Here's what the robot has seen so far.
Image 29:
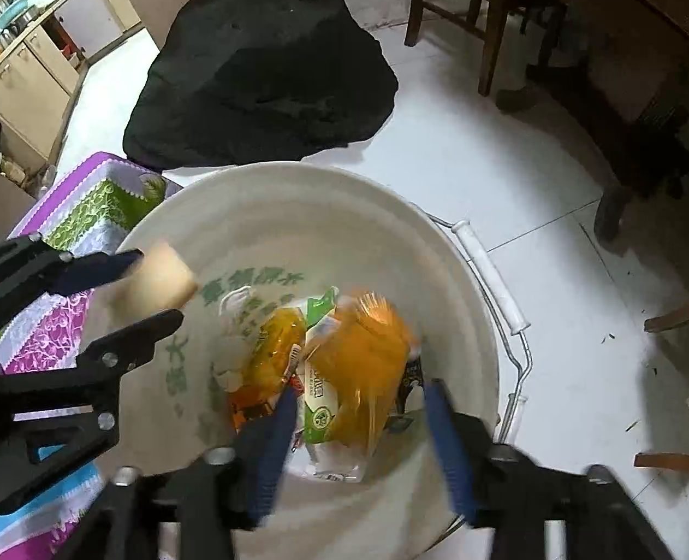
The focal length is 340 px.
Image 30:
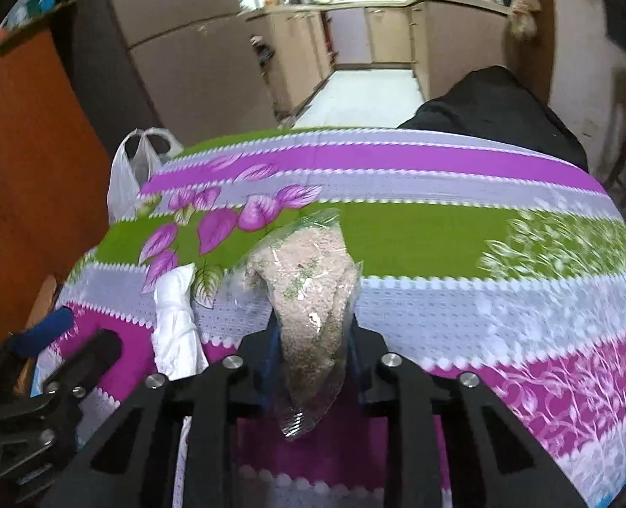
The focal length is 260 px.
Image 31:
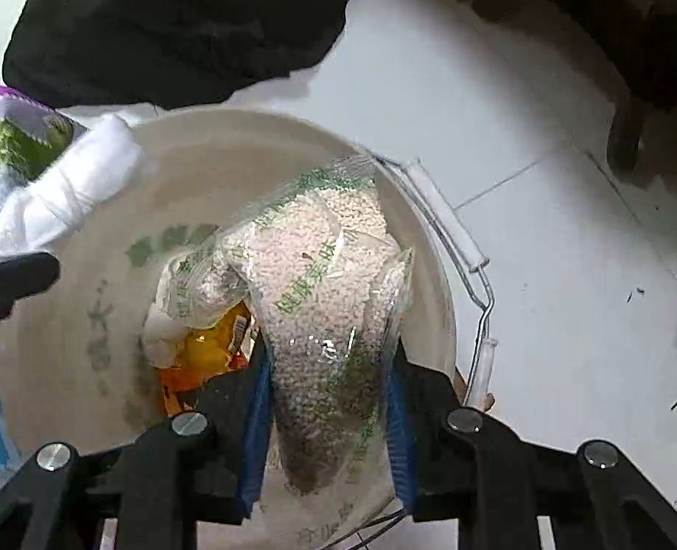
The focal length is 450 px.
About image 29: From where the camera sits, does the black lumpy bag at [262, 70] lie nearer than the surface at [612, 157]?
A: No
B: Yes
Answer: A
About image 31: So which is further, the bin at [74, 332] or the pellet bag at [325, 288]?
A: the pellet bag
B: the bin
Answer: B
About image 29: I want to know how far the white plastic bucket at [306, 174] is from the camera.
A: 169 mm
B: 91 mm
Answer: A
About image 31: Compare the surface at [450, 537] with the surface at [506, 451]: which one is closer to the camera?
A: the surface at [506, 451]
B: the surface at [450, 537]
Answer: A
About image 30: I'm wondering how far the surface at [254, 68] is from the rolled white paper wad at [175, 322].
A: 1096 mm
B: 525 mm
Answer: A
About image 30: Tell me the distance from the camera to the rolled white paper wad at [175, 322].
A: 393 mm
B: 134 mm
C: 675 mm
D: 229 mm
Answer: B
